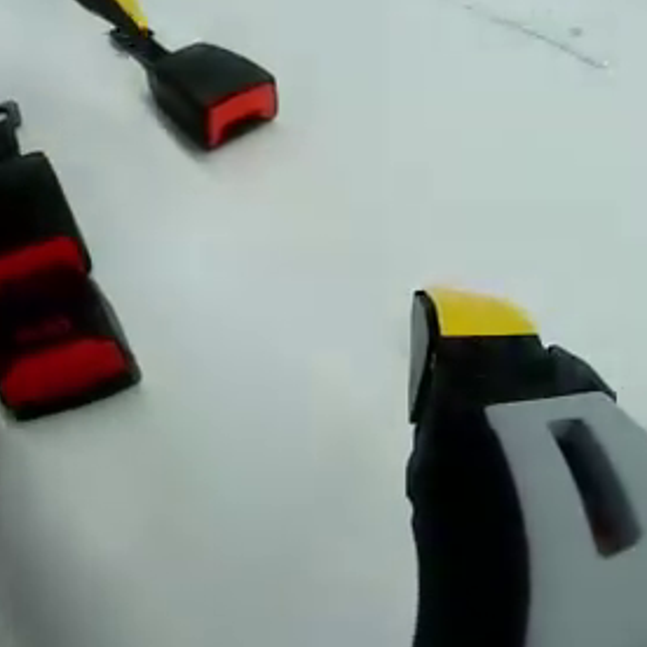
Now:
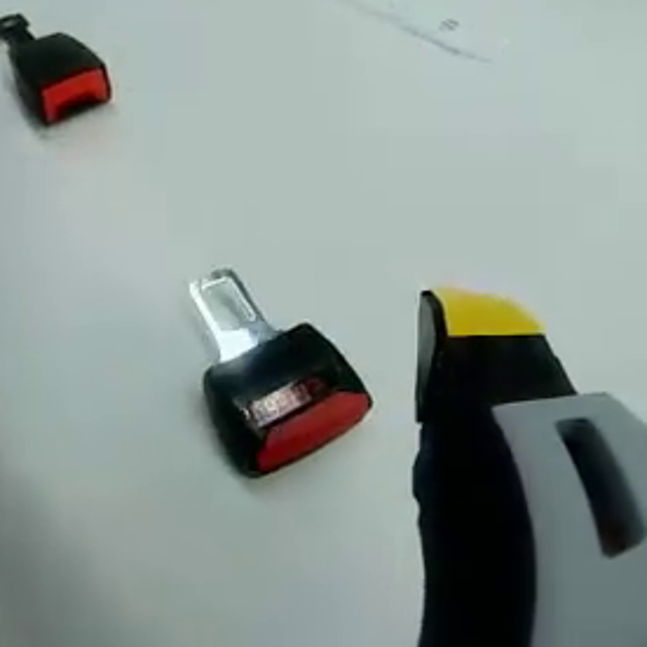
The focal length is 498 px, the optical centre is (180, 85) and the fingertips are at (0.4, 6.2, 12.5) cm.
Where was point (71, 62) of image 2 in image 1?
[236, 77]
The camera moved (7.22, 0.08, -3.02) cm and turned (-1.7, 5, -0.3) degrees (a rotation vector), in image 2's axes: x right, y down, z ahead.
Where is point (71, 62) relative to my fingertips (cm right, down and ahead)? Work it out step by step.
Same point in image 1: (236, 77)
Lens distortion: small
Without the rotation = (236, 77) rotated by (1.7, -5, 0.3) degrees = (192, 62)
Disparity in x = 192 - 71 = 121 px
Pixels from centre = 192 - 180 = 12 px
Depth = (focal length · move right - pixels from centre · move ahead) / disparity = (498 · 7.22 - 12 · (-3.02)) / 121 = (3595.56 - (-36.24)) / 121 = 3631.8 / 121 = 30.0 cm
Right of the camera = (x - centre x) · depth / focal length = (71 - 180) · 30.0 / 498 = -6.6 cm
Down from the camera = (y - centre y) · depth / focal length = (62 - 85) · 30.0 / 498 = -1.4 cm
Offset = (right, down, depth) - fingertips = (-6.6, -1.4, 30.0) - (0.4, 6.2, 12.5) = (-7.0, -7.6, 17.5) cm
Between the fingers? no
